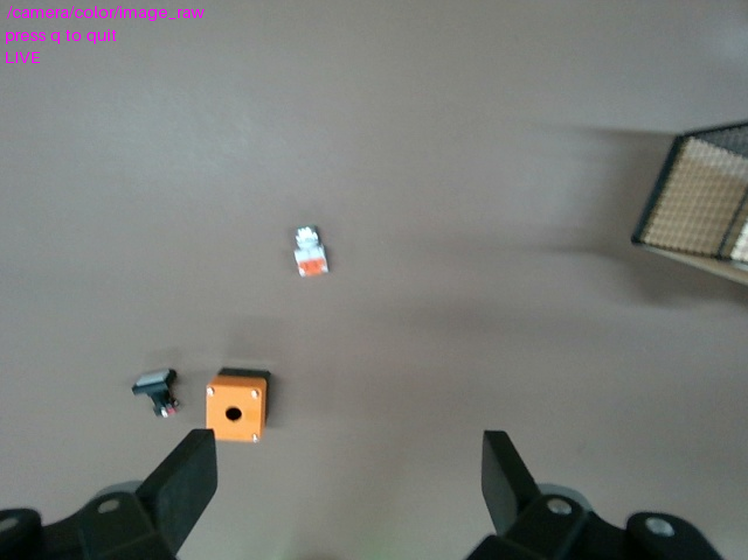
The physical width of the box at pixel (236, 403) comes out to 7.9 cm.
